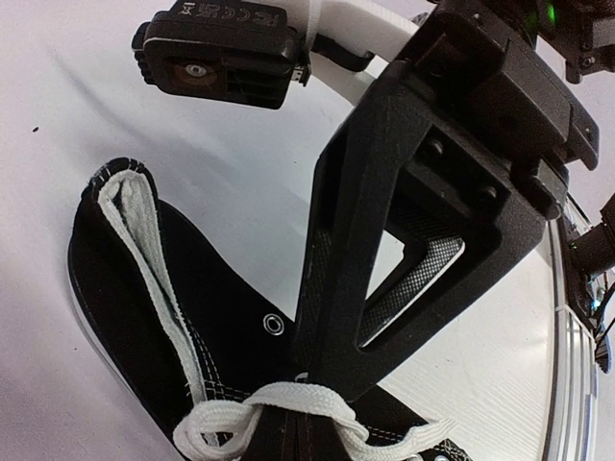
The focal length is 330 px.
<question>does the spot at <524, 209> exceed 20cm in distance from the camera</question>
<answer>No.</answer>
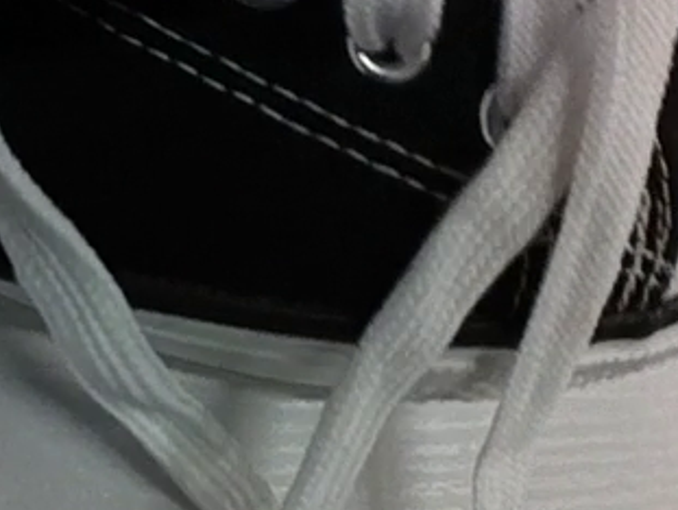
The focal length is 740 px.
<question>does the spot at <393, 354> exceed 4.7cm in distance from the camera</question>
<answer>Yes.</answer>
